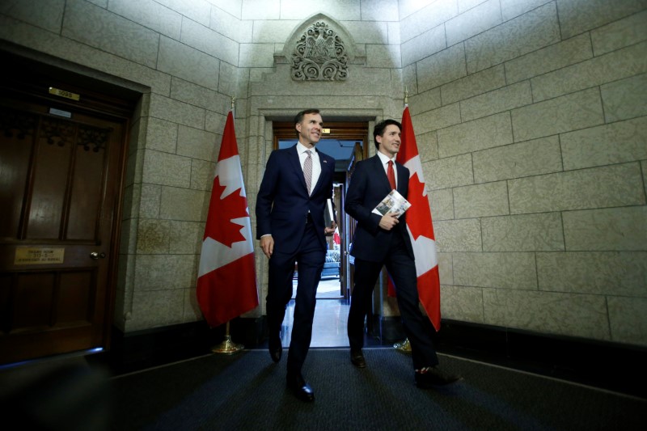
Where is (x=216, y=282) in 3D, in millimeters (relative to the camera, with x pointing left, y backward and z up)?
(846, -2262, -530)

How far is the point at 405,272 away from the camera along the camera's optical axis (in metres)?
1.77

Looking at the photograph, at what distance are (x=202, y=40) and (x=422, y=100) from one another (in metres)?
2.17

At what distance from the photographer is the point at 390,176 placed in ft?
6.57

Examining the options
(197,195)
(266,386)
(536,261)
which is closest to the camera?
(266,386)

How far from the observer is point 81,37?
2104mm

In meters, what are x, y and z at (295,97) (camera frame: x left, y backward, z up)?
(0.27, -2.81, 1.16)

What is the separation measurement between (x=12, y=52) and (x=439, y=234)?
3.42m

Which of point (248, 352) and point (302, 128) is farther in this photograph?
point (248, 352)

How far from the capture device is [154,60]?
7.87 feet

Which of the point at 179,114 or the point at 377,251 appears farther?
the point at 179,114

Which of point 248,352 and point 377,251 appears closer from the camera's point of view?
point 377,251

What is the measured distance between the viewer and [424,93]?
2781 millimetres

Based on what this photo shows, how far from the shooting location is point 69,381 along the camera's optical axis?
1.43 ft

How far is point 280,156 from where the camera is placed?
71.4 inches

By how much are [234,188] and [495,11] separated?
2705 millimetres

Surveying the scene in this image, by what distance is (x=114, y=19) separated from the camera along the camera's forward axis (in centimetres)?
224

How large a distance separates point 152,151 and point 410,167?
2112 millimetres

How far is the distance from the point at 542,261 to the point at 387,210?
1310 mm

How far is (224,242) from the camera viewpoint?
7.55 ft

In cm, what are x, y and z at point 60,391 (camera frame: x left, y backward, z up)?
(38, -41, -25)

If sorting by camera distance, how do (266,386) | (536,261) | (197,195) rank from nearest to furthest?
(266,386) → (536,261) → (197,195)

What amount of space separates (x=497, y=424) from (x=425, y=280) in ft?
3.32
